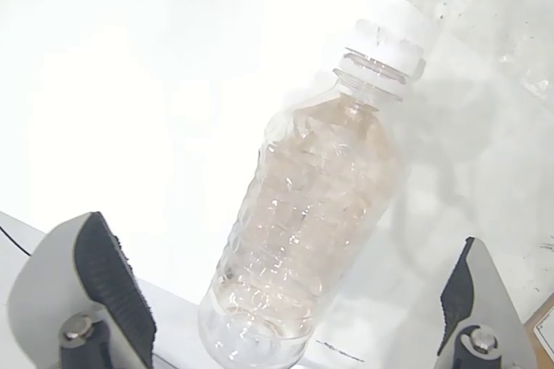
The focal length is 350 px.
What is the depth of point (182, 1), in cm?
17.6
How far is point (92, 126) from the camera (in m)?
0.219
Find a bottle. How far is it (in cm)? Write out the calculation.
Pixel: (329, 165)
Edges: (223, 366), (394, 36)
Size in the image = √((394 − 223)² + (366 − 36)²) = 372 px
Actual size ≈ 17.4 cm
Depth = focal length × actual size ÷ size in the image = 350 × 17.4 ÷ 372 = 16.4 cm
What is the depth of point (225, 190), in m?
0.218
